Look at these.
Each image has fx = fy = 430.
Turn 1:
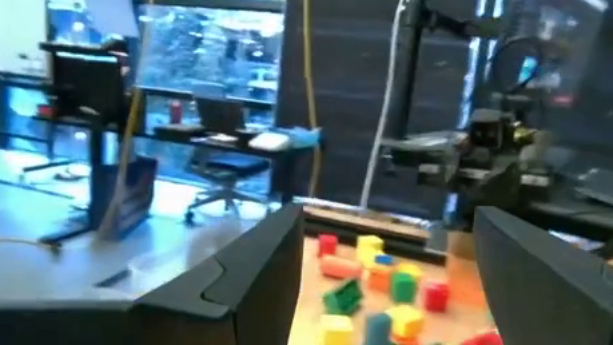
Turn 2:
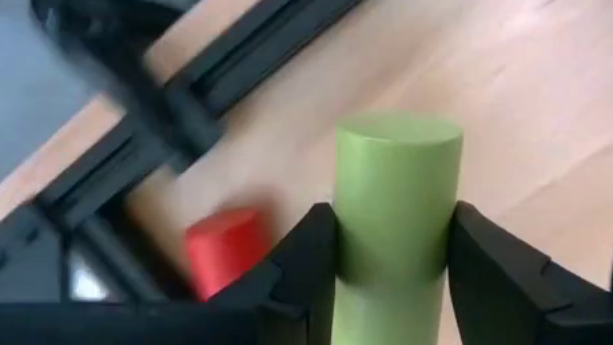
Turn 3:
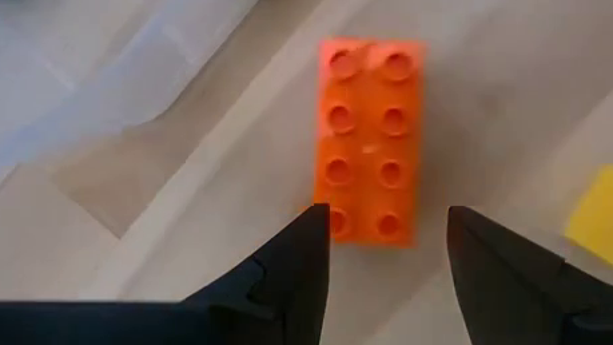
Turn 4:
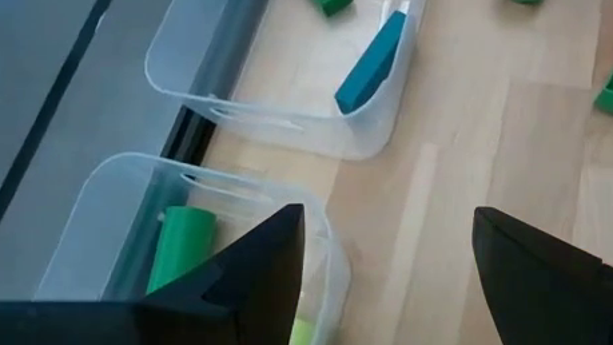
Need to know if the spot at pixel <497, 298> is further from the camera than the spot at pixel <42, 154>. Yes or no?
no
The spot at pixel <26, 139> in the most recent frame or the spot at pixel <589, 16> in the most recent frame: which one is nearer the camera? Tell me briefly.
The spot at pixel <589, 16> in the most recent frame, by the look of it.
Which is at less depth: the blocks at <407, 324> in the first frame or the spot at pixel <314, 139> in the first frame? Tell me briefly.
The blocks at <407, 324> in the first frame sits closer.
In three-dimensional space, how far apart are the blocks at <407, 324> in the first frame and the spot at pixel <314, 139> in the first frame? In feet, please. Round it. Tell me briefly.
That's roughly 7 feet.
